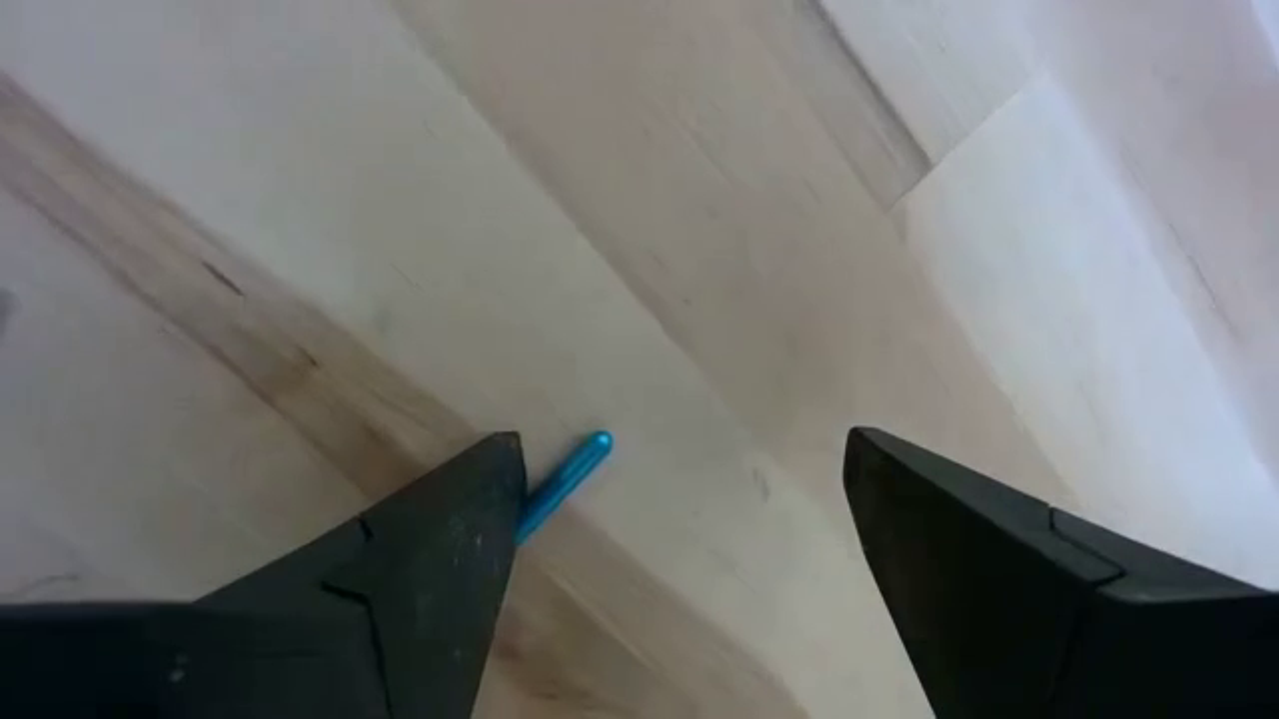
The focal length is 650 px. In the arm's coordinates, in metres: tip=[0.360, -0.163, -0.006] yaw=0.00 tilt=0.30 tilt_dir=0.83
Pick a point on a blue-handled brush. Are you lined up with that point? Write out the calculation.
Blue-handled brush: pixel (570, 476)
Where the gripper would land: (694, 464)
Error right in the image ~ -0.021 m
Error up in the image ~ 0.000 m
Image right, in the arm's axes = (cos(yaw), sin(yaw)) = (cos(0.00), sin(0.00)) = (1.000, 0.000)
Image up, in the arm's axes = (-sin(yaw), cos(yaw)) = (0.000, 1.000)
Move = error right * image right + error up * image up = -0.021 * (1.000, 0.000) + 0.000 * (0.000, 1.000) = (-0.021, 0.000) m
Target = tip + move = (0.360, -0.163) + (-0.021, 0.000) = (0.339, -0.163) m
Distance to move = sqrt((-0.021)**2 + 0.000**2) = 0.021 m
Lined up (within 0.02 m)? 0.021 >= 0.02, so no
